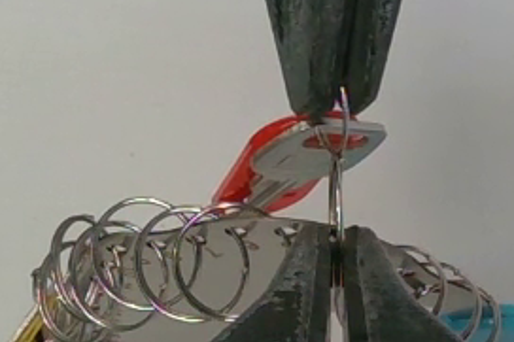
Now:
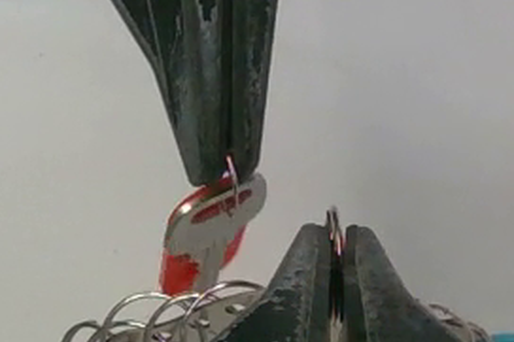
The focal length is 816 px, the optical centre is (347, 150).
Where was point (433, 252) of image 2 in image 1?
[464, 174]
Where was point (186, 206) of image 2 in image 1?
moved
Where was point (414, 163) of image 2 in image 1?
[450, 78]
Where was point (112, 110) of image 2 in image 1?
[133, 0]
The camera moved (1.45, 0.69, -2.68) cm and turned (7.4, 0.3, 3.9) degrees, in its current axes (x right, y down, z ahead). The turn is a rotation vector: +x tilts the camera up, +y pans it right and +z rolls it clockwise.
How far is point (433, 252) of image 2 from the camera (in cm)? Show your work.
In image 1: (464, 174)
Lens distortion: small
Corrected for the turn = (464, 174) rotated by (-7.4, -0.3, -3.9) degrees = (466, 272)
Shift in x = 466 - 433 = 33 px
Pixels from centre = 466 - 347 = 119 px
Depth = (focal length * move right - pixels from centre * move ahead) / shift = (816 * 1.45 - 119 * (-2.68)) / 33 = (1183.2 - (-318.92)) / 33 = 1502.12 / 33 = 45.5 cm
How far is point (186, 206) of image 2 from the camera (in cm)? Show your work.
In image 1: it moved, so can't triangulate
Depth ~ 16.9 cm
